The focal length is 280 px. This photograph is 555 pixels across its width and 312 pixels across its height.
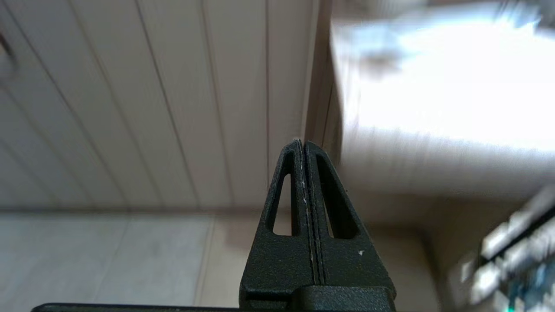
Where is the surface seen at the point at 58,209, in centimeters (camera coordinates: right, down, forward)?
(-90.4, 20.0, 112.8)

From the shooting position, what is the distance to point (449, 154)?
27.2 cm

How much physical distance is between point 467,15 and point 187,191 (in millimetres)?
932

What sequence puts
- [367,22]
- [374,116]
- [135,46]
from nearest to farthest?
[374,116], [367,22], [135,46]

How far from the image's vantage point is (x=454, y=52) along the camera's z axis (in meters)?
0.334

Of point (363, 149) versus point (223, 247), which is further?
point (223, 247)

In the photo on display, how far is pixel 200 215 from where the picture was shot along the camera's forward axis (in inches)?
45.70

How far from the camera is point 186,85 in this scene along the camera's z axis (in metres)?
0.677

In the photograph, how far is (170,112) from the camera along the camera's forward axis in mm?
741

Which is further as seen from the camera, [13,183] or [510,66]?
[13,183]

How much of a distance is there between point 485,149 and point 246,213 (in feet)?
3.200

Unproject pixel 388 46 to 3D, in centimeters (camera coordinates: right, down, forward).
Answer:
(13.4, -14.1, 35.0)

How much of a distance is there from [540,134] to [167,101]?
0.709 metres

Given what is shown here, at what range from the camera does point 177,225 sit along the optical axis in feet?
3.756

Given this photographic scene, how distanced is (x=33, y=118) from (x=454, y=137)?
97.9 cm

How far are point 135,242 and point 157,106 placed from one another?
25.56 inches

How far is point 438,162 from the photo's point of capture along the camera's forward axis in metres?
0.280

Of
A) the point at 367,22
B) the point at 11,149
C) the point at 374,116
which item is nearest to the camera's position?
the point at 374,116

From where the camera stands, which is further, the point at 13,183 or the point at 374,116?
the point at 13,183

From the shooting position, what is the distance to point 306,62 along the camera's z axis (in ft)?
2.107

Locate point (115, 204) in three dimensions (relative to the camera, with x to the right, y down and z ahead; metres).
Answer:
(-0.649, 0.174, 1.095)

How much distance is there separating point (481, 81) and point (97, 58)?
0.717 m

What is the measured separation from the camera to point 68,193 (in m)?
1.038
